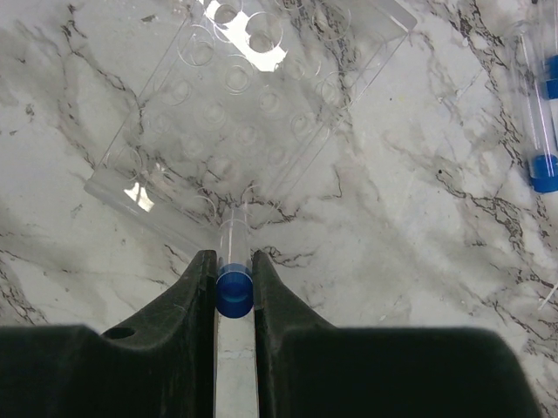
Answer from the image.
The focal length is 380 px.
Quick question, how long is the blue-capped tube at pixel (x=531, y=102)? Answer in cm.
8
Tell me which of the blue-capped tube at pixel (x=531, y=102) and the blue cap at pixel (x=233, y=282) sits nearer to the lens.
blue cap
Is the blue-capped tube at pixel (x=531, y=102)'s width under 3.2 cm? (yes/no)
yes
